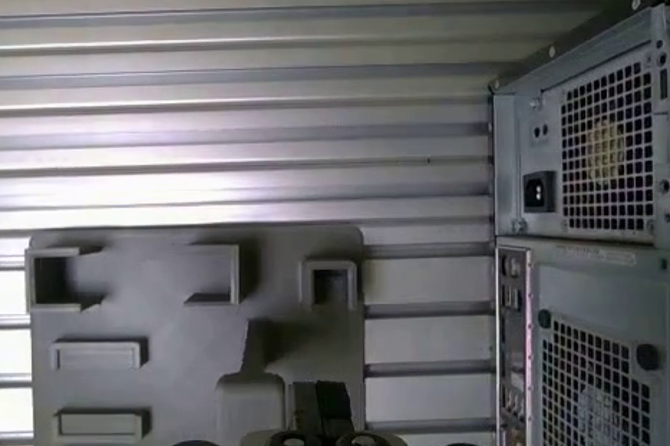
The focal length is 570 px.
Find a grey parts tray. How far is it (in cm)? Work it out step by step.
Position in the image: (175, 334)
Edges: (33, 365), (362, 351)
Size in pixels = √((362 - 33)² + (365 - 351)²) = 329 px
Actual size ≈ 21.4 cm
Depth = focal length × actual size / size in pixels = 570 × 21.4 / 329 = 37.1 cm
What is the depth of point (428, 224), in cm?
37.3
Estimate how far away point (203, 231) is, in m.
0.370
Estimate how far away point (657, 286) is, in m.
0.214
